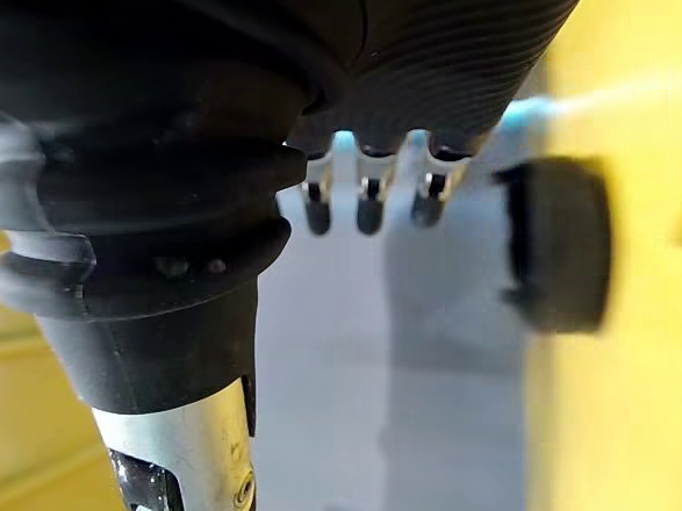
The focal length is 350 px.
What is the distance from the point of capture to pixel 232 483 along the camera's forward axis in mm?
86

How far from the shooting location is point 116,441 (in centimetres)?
7.5

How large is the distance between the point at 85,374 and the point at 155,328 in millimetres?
20

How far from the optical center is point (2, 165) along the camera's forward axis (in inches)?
1.83

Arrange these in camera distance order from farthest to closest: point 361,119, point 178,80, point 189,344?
1. point 361,119
2. point 189,344
3. point 178,80

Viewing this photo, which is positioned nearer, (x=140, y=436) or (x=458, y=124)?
(x=140, y=436)

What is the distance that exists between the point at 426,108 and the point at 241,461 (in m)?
0.104

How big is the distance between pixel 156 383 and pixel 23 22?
0.062m

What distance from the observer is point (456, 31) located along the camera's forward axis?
0.068 meters

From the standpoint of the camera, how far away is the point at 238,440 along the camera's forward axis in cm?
8.5

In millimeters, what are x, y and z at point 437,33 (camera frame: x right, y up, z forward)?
(18, 41, 68)

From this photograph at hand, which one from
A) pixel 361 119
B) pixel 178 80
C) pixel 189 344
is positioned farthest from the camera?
pixel 361 119

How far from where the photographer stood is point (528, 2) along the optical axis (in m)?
0.066

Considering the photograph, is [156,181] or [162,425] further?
[162,425]

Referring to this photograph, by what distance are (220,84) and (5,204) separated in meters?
0.035

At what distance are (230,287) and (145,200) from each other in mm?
22

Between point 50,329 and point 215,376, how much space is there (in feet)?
0.107

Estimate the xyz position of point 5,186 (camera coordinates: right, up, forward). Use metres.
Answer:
(-0.046, 0.010, 0.046)

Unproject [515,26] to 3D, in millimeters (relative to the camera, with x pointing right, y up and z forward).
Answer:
(32, 43, 69)

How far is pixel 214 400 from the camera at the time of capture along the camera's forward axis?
7.7 cm

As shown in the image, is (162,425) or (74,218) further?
(162,425)

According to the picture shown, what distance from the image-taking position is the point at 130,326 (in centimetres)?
6.3

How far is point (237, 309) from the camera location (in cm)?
7.3
